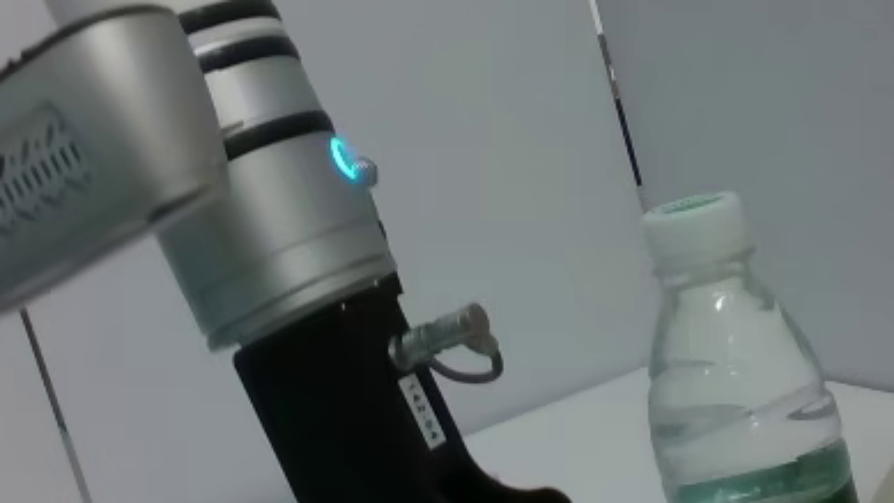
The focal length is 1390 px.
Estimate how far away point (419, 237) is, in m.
0.893
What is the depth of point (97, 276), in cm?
82.2
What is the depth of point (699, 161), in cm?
87.4
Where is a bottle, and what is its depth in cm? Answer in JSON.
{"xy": [745, 416], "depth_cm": 42.5}
